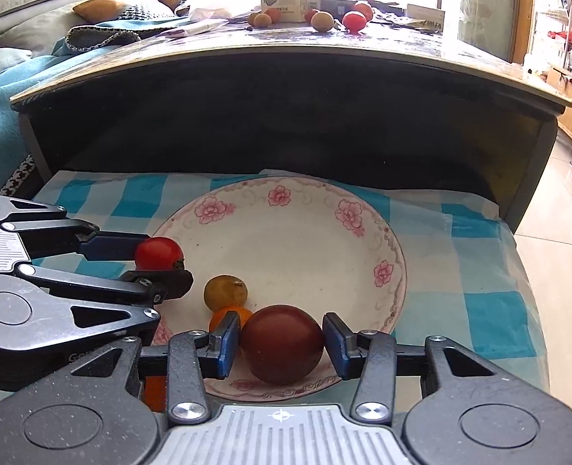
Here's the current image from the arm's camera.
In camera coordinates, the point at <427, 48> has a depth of 0.237 m.
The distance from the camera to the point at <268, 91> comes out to 0.247 m.
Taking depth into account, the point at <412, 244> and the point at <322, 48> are 0.168 m apart.
